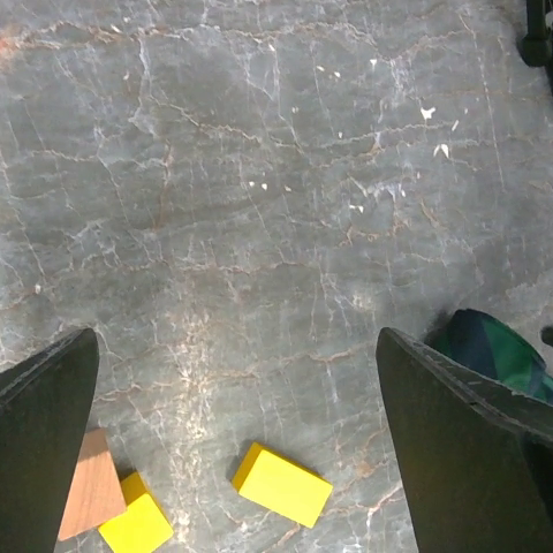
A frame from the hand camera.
- What's the straight-line gap from fingertip to the yellow block seen at (273, 483), in inches? Reply in plain English.
- The gap is 5.5 inches.
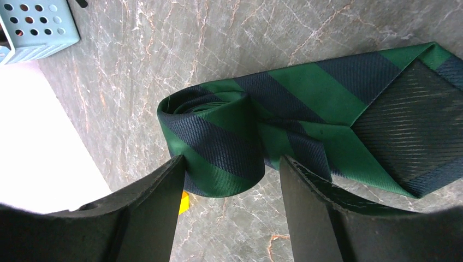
- What's the straight-line gap from fingertip to the dark green-and-navy plaid fabric necktie seen at (359, 113), in inches? Reply in plain English.
- The gap is 3.0 inches.
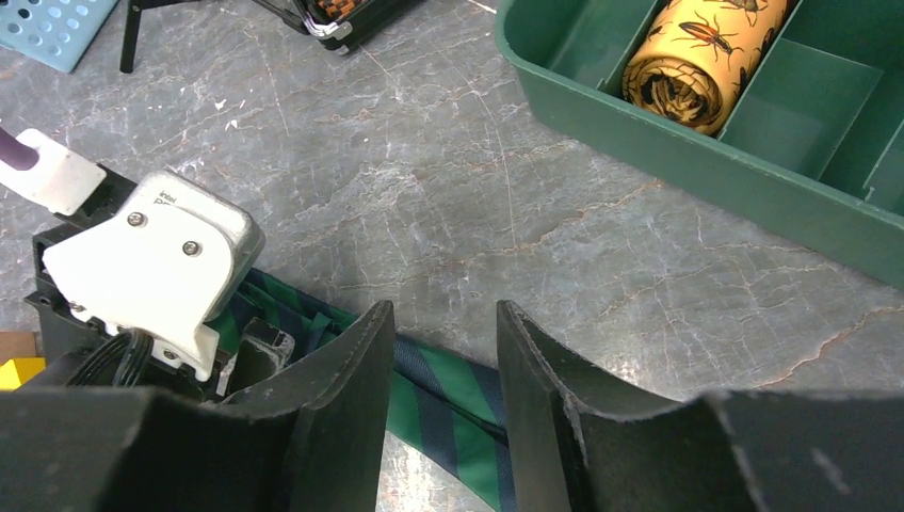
- What's the straight-line gap from fingertip to the dark green-and-navy plaid fabric necktie seen at (447, 413), in inches? Reply in plain English.
- The gap is 5.9 inches.
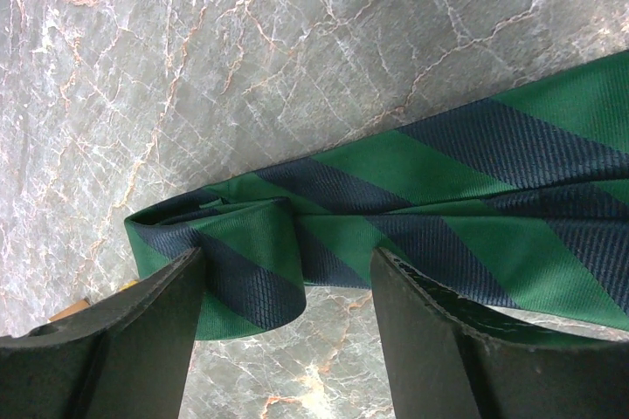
- What's the straight-line gap from fingertip to the dark green-and-navy plaid fabric necktie seen at (501, 191), in inches? Reply in plain English.
- The gap is 3.1 inches.
